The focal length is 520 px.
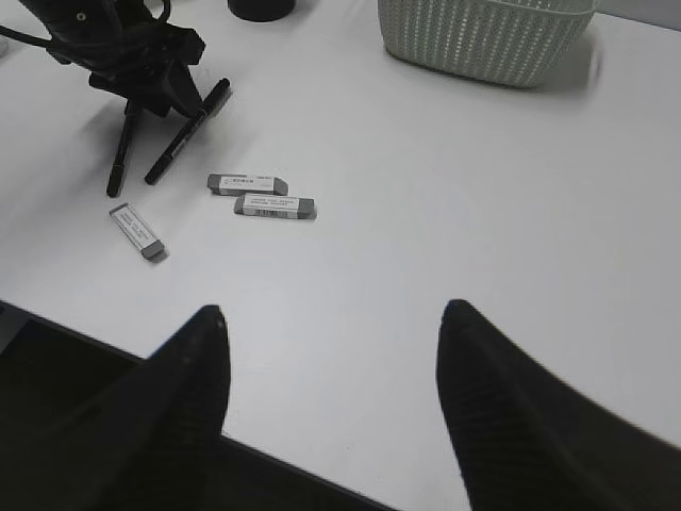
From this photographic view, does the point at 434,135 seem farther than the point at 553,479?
Yes

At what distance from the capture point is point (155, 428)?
7.5cm

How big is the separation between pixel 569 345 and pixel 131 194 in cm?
34.6

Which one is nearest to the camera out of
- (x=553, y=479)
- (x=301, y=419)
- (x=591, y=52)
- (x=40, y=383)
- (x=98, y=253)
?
(x=553, y=479)

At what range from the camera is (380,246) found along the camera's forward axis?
0.40 meters

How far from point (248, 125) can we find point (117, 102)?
0.404 feet

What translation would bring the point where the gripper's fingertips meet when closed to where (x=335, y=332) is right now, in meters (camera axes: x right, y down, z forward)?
(-0.004, 0.041, 0.235)

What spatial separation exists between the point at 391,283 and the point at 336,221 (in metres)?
0.07

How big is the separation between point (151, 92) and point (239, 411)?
251 mm

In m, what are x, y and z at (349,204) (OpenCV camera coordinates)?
(0.006, -0.025, 0.421)

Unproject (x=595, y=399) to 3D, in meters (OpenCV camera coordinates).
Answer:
(0.162, 0.105, 0.337)

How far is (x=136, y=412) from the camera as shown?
0.08m

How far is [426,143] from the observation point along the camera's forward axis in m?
0.47

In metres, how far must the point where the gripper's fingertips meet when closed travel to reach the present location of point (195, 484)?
0.04

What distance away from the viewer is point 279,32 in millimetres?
552

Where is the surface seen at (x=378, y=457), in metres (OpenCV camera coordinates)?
(0.021, 0.132, 0.312)

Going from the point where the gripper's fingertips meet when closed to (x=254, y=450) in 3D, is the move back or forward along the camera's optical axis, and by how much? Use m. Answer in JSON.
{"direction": "forward", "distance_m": 0.193}

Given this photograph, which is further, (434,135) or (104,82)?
(434,135)

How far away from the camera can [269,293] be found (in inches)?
14.64

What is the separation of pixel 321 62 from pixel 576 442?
0.50m

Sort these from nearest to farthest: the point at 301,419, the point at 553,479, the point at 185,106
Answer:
1. the point at 553,479
2. the point at 301,419
3. the point at 185,106

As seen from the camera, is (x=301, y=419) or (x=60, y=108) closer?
(x=301, y=419)

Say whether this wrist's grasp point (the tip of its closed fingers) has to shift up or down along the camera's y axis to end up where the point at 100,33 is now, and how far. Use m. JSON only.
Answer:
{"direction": "up", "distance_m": 0.154}

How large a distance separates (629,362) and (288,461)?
9.16 inches

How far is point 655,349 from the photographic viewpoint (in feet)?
1.18

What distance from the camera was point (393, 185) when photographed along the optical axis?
0.43m

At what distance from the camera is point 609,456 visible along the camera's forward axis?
6.5cm
